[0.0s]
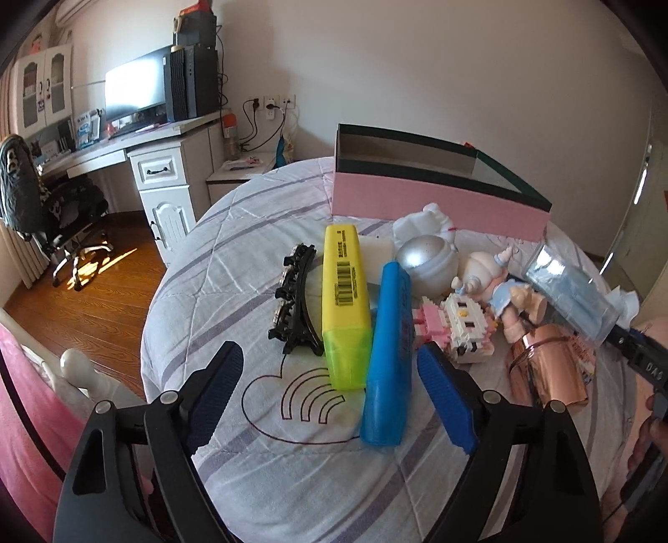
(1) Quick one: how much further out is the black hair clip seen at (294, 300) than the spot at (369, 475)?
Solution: 2.6 in.
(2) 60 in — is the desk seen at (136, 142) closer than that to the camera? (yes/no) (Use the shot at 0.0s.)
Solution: Yes.
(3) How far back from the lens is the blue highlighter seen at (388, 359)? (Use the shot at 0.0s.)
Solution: 4.3 in.
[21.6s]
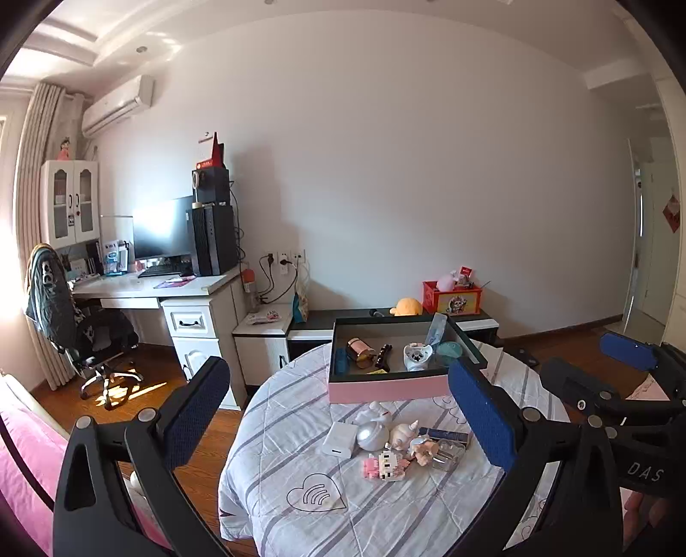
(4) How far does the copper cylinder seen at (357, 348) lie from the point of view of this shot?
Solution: 20.1 in.
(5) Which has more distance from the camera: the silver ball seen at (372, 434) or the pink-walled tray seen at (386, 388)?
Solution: The pink-walled tray.
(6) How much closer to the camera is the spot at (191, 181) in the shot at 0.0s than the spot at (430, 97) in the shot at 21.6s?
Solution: 15.7 in.
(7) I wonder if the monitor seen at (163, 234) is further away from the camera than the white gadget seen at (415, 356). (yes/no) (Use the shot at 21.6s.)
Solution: Yes.
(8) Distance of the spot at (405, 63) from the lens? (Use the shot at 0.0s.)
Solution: 37.9 in.
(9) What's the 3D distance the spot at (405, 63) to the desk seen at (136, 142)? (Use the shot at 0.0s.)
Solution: 52.9 in.
